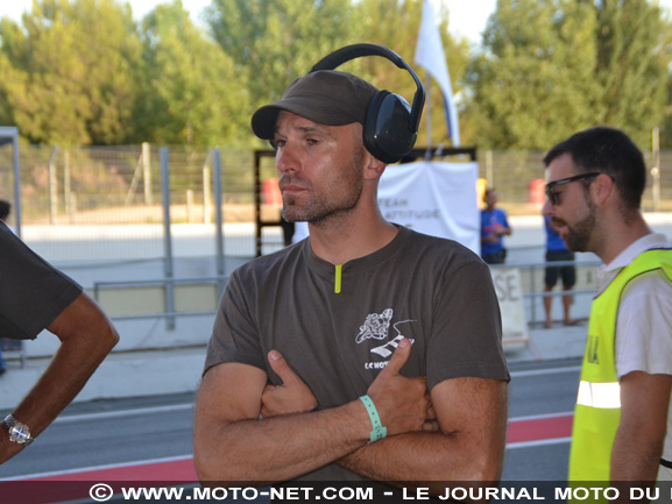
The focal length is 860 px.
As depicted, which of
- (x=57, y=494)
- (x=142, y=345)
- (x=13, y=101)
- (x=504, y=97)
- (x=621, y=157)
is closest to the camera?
(x=621, y=157)

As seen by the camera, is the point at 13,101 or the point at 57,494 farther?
the point at 13,101

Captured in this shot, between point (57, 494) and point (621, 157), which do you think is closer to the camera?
point (621, 157)

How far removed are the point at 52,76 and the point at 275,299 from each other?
4219 cm

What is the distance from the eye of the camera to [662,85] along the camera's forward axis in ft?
165

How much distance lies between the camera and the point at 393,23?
5391cm

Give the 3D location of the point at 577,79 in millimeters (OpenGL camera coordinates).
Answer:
(13322, 9524, -47559)

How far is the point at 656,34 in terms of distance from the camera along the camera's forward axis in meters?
50.2

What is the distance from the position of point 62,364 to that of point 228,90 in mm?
41865

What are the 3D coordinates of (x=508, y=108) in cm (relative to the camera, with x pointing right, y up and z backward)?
(939, 781, -4693)

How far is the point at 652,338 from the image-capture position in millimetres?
2521

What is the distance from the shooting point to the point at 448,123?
1300 cm

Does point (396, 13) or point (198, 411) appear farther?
point (396, 13)

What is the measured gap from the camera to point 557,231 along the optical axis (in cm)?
328

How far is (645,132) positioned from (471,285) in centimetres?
5151

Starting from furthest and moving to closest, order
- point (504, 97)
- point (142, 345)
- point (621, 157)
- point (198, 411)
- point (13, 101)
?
1. point (504, 97)
2. point (13, 101)
3. point (142, 345)
4. point (621, 157)
5. point (198, 411)

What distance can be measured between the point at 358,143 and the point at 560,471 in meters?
4.75

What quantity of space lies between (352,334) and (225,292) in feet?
1.41

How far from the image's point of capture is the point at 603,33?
50.1 metres

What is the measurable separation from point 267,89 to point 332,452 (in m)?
44.1

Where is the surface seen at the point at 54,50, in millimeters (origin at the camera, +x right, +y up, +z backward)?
(-13653, 9761, -41884)

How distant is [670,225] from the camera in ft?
61.1

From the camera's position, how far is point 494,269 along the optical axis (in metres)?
11.7
